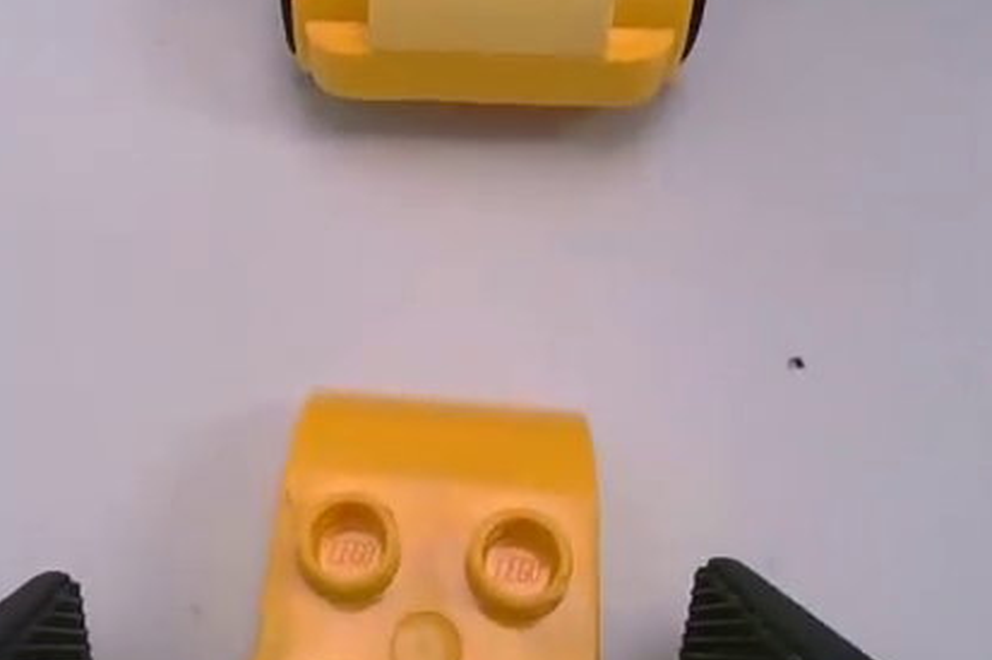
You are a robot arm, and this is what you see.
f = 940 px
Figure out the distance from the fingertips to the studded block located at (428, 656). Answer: About 1.3 centimetres from the studded block located at (428, 656).
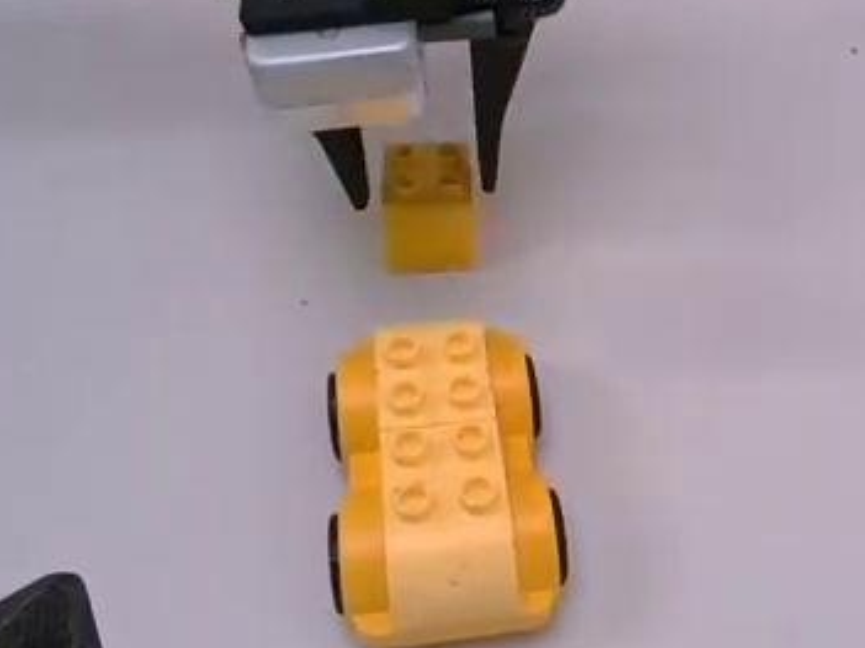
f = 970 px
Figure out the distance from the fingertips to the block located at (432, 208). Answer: About 25.6 centimetres from the block located at (432, 208).
